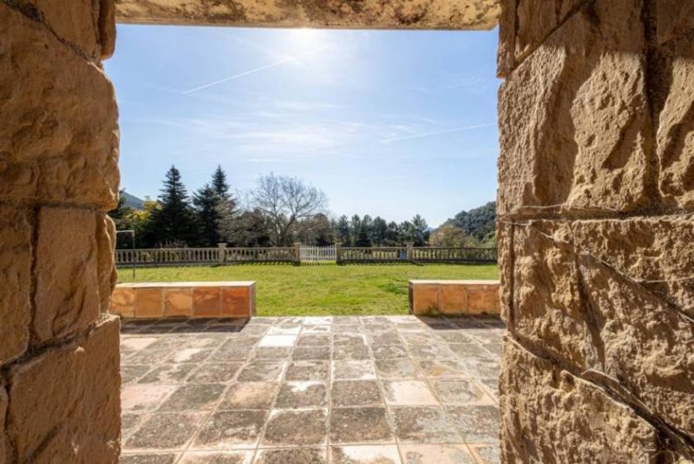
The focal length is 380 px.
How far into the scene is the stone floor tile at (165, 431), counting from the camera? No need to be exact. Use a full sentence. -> In camera coordinates, the stone floor tile at (165, 431) has a depth of 193 centimetres.
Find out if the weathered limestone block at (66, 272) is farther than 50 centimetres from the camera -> yes
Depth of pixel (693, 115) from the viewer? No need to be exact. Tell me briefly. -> The distance from the camera to pixel (693, 115) is 96 centimetres.
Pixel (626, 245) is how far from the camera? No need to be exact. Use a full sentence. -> The distance between the camera and pixel (626, 245) comes out to 104 centimetres.
